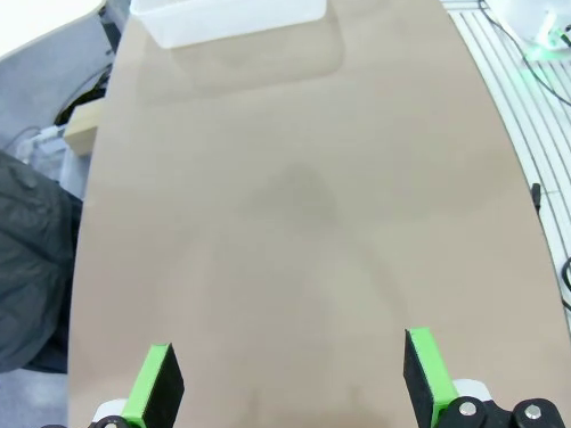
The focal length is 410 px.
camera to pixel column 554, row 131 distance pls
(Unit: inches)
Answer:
25.2 in
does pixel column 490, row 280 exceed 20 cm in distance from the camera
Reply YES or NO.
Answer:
YES
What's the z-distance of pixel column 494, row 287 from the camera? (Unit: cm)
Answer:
41.5 cm
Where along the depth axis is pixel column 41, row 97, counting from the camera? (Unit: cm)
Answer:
220.4 cm
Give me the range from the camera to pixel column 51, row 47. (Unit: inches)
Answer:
95.4 in
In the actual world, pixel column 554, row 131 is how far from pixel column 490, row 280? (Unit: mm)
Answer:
414 mm
